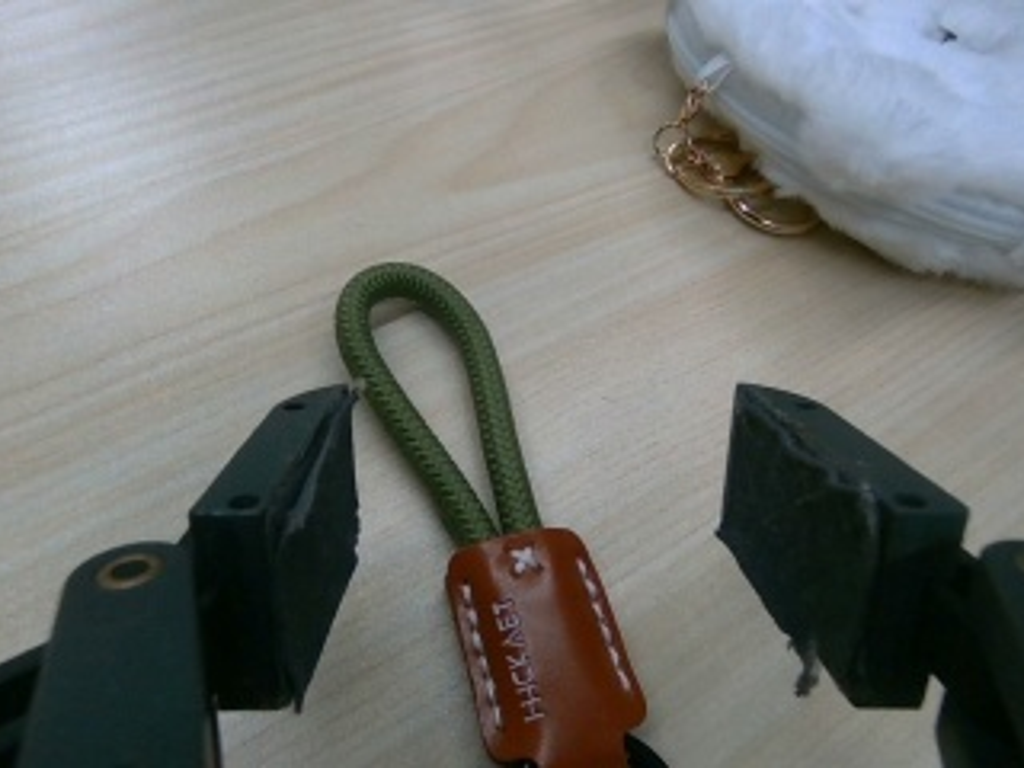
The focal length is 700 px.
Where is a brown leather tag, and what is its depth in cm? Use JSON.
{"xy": [548, 670], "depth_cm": 10.4}
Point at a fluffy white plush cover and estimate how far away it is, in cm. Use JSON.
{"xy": [955, 120], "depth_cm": 14.7}
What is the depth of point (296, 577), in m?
0.072
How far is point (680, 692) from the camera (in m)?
0.116
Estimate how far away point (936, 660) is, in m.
0.066
